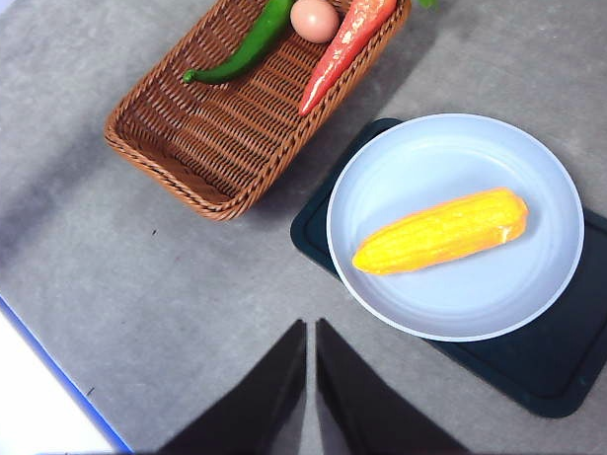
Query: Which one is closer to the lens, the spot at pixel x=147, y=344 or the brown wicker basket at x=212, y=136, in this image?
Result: The spot at pixel x=147, y=344.
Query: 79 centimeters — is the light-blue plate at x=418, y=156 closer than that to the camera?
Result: Yes.
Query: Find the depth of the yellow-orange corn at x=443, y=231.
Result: 33.9 centimeters.
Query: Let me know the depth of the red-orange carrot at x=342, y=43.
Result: 41.6 centimeters.
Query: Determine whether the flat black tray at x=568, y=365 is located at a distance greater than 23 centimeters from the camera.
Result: Yes.
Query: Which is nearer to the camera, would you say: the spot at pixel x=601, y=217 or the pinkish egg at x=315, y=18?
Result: The spot at pixel x=601, y=217.
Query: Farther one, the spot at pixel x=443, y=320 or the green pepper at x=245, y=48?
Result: The green pepper at x=245, y=48.
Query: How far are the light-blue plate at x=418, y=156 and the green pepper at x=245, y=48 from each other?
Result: 22.4 centimeters.
